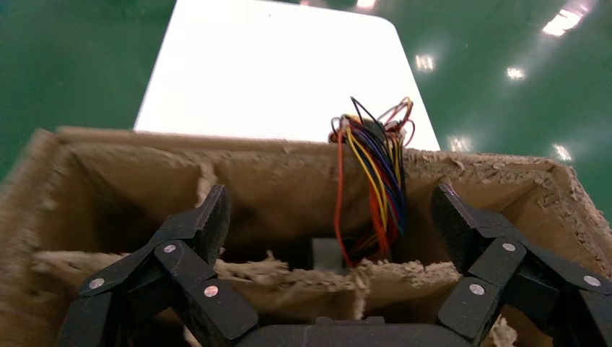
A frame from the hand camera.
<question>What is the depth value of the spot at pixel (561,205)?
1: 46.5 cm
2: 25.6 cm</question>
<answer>2</answer>
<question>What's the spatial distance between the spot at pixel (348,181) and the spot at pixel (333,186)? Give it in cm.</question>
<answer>1.4 cm</answer>
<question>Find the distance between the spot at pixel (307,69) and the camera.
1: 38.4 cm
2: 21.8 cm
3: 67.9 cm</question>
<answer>3</answer>
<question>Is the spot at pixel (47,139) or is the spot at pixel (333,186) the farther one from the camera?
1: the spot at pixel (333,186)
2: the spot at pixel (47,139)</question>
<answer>1</answer>
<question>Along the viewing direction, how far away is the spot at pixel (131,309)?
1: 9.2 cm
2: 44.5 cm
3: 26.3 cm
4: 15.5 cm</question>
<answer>1</answer>
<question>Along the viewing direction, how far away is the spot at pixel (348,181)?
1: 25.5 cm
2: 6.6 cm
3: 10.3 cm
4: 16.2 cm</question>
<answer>1</answer>
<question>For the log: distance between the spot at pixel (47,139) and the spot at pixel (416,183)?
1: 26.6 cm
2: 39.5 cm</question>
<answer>1</answer>
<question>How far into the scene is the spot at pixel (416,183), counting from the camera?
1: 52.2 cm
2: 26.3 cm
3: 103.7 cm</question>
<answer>2</answer>
